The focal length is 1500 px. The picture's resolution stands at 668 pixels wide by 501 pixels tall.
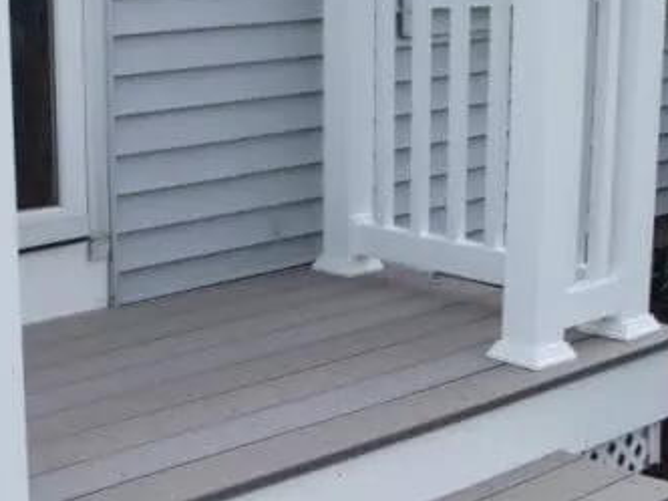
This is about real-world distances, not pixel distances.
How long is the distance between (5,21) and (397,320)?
6.03ft

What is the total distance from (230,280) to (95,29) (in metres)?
0.88

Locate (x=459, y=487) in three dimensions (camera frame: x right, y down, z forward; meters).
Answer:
(0.28, 0.52, 3.32)

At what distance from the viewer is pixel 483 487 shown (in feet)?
11.0

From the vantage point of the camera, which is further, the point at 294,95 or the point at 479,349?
the point at 294,95

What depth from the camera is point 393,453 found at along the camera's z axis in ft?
10.3

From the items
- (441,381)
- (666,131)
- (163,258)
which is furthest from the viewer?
(666,131)

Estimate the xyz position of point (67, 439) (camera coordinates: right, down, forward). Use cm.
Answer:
(-55, 39, 303)

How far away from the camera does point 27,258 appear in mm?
3904

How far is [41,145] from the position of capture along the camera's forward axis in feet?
13.0

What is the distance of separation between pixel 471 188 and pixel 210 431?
2.17m

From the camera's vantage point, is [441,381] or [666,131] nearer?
[441,381]

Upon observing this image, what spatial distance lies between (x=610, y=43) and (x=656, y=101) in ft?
0.75

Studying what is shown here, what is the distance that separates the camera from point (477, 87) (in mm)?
5023

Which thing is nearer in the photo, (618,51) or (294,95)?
(618,51)

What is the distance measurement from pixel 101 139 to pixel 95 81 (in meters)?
0.16

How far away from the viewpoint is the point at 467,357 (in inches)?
144

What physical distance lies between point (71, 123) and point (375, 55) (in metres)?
0.89

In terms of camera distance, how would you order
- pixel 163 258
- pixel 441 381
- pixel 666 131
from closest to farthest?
pixel 441 381 → pixel 163 258 → pixel 666 131

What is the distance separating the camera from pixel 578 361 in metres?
3.65

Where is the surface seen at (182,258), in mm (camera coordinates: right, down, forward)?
(-435, 22, 4278)

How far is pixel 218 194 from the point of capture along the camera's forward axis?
14.2ft

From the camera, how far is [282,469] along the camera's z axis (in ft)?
9.50
